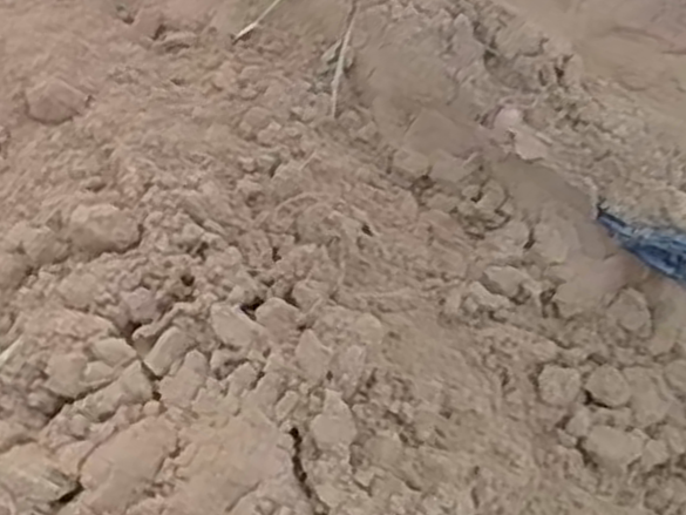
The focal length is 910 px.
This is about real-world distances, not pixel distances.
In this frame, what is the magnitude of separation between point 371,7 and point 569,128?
0.872 feet

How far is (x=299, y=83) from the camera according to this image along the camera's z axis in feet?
3.446

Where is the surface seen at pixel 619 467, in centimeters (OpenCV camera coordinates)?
(24.5, 18.5, 84.0)

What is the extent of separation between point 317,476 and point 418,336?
0.209 metres

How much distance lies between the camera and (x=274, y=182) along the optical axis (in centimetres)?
86.8

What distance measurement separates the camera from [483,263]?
91.4 cm

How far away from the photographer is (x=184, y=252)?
0.738 metres

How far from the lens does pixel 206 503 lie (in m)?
0.618

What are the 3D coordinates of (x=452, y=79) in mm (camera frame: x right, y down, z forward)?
(117, -192, 972)

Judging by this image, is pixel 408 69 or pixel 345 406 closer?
pixel 345 406

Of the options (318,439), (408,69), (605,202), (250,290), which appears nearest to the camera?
(318,439)

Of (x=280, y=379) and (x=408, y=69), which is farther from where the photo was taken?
(x=408, y=69)

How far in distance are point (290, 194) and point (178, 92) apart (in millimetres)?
224

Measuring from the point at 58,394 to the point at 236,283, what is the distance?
0.153m

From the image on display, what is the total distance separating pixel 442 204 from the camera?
39.02 inches

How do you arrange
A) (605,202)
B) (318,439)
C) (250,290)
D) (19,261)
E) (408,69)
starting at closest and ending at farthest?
(318,439), (250,290), (19,261), (605,202), (408,69)

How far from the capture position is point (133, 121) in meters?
0.904

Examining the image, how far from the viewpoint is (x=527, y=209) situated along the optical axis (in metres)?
0.968

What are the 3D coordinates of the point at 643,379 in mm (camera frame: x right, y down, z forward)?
(284, 114, 891)

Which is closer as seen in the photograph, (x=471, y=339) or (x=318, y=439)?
(x=318, y=439)

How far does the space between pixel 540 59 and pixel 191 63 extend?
1.330ft

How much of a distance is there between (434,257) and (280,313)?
25.9 centimetres

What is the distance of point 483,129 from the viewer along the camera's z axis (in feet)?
3.139
